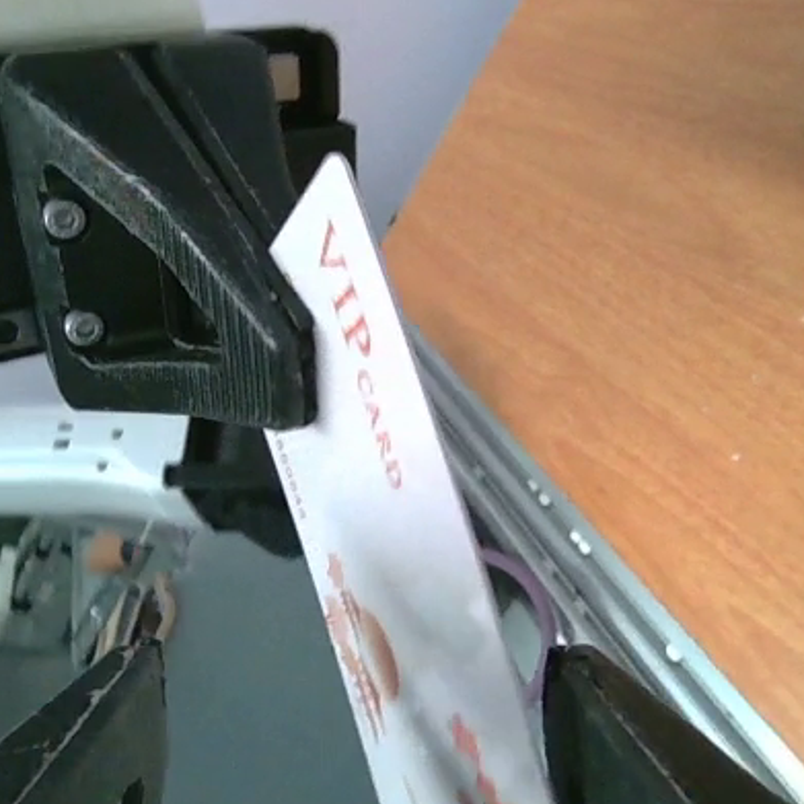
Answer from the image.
- how much do we shift the wrist sideways to center the fingers on the card seen at x=383, y=525
[cm] Format: JSON Use signs: + is left.
- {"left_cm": -0.4}
- in the cam frame, jaws up or down toward the card seen at x=383, y=525
Format: JSON
- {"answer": "up"}
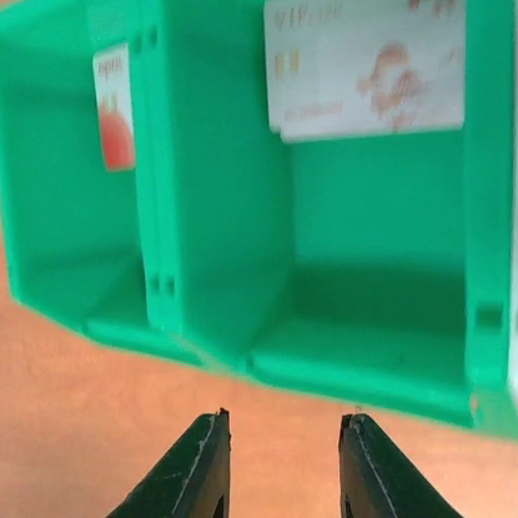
- how much do we shift the wrist sideways to center the fingers on the whitish VIP card seen at x=366, y=46
[cm] Format: JSON Positive means left.
- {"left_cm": -3.0}
- in the cam frame, jaws up or down toward the whitish VIP card seen at x=366, y=46
Format: JSON
- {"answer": "up"}
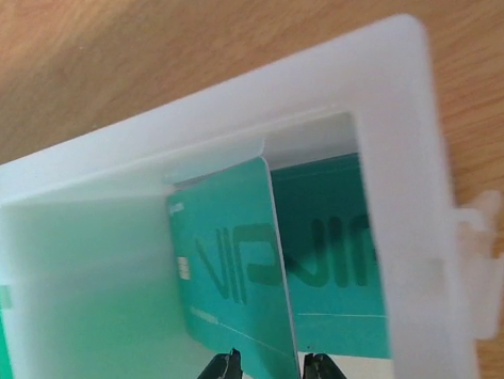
- how much do we shift the wrist sideways to center the fingers on the teal card seen at x=223, y=219
[cm] Format: JSON Use signs: + is left.
- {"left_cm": 1.4}
- in the cam frame, jaws up or down toward the teal card seen at x=223, y=219
Format: JSON
- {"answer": "up"}
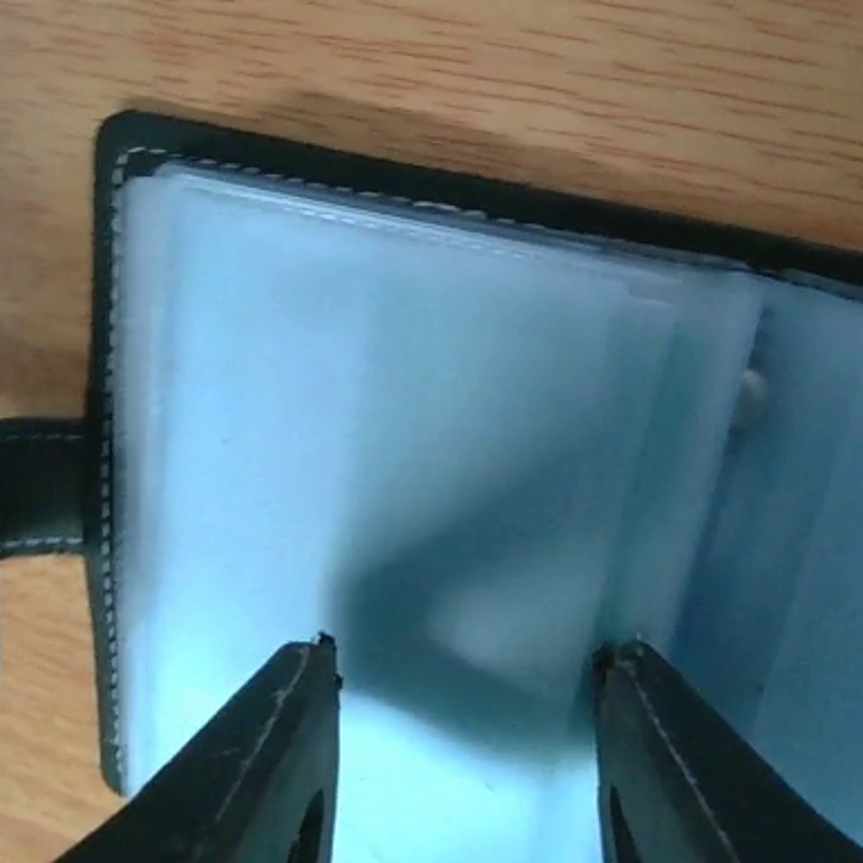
- how much do we shift the wrist sideways to center the fingers on the wallet seen at x=479, y=430
[cm] Format: JSON Count left as positive.
- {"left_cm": -0.1}
- in the cam frame, jaws up or down toward the wallet seen at x=479, y=430
Format: JSON
- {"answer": "up"}
